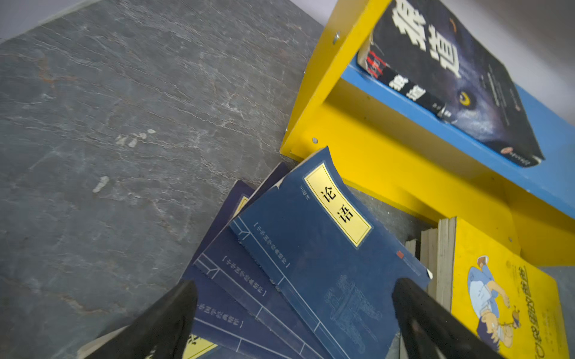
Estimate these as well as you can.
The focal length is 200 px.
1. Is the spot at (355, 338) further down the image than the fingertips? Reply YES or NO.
YES.
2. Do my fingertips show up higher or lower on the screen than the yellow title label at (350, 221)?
The fingertips are lower in the camera image.
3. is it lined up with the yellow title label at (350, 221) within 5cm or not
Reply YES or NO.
NO
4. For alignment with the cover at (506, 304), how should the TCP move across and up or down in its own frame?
Aligning the claw with the cover at (506, 304) in gripper coordinates takes 26.3cm to the right and 15.1cm down.
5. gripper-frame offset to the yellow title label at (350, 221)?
Go 7.0cm to the right, 5.6cm down and 12.1cm forward.
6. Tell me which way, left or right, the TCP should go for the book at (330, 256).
Easy: right.
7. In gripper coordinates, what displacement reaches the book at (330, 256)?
Measured from the fingertips in the gripper's own frame, the book at (330, 256) lies 4.2cm to the right, 7.1cm down and 8.8cm forward.
